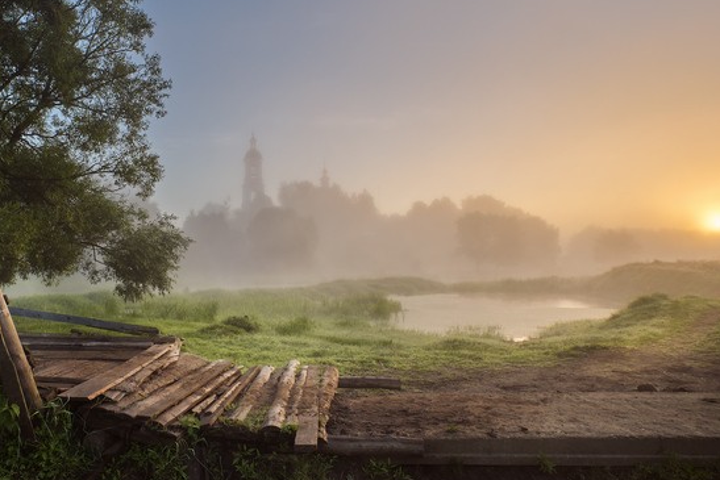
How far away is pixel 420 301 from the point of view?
42450 millimetres

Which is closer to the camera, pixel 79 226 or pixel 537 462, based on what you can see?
pixel 537 462

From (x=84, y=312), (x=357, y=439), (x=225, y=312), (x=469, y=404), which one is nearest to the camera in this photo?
(x=357, y=439)

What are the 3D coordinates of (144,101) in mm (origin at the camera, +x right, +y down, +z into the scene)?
(-7561, -4821, 14420)

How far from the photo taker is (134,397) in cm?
570

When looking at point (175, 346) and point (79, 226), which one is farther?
point (79, 226)

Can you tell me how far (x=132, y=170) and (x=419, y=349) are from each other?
10832 mm

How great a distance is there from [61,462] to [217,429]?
6.08 ft

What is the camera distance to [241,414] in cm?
586

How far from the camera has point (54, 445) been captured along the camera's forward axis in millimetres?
4864

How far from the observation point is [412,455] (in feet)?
19.3

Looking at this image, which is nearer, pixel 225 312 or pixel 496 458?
pixel 496 458

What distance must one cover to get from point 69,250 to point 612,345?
55.0ft

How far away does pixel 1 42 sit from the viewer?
36.7 feet

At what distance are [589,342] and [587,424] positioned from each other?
8898 millimetres

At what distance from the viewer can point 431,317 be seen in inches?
1204

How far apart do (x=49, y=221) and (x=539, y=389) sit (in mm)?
13482

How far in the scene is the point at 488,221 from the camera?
73.3 m

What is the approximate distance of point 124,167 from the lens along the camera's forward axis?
13667mm

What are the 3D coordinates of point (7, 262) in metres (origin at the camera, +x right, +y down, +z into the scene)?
(-9.86, 0.63, 11.04)

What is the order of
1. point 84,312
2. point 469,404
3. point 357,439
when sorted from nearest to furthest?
1. point 357,439
2. point 469,404
3. point 84,312

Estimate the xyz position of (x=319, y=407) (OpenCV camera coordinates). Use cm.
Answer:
(-67, 254, 677)

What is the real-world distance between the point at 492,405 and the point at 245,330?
33.5 ft
